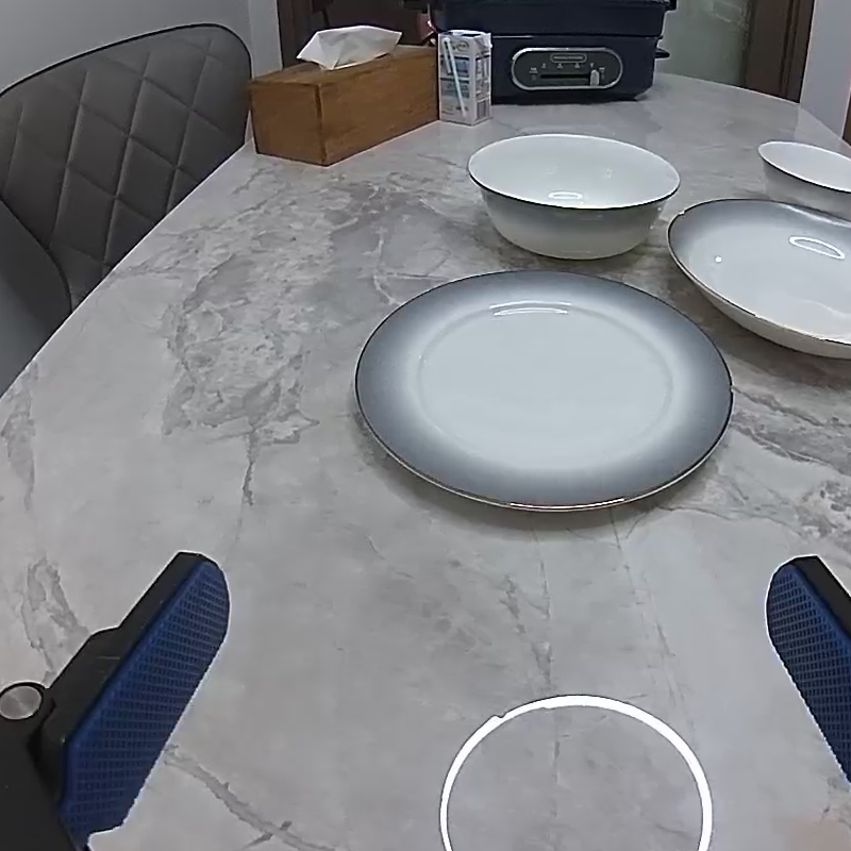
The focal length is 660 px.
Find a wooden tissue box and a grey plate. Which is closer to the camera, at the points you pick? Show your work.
Wooden tissue box: at (313, 113), depth ~ 61.4 cm
Grey plate: at (519, 387), depth ~ 35.8 cm
Comparison: 35.8 < 61.4
Closer to the camera: grey plate
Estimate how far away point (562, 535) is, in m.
0.283
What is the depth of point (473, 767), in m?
0.201
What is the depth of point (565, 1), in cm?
73.6
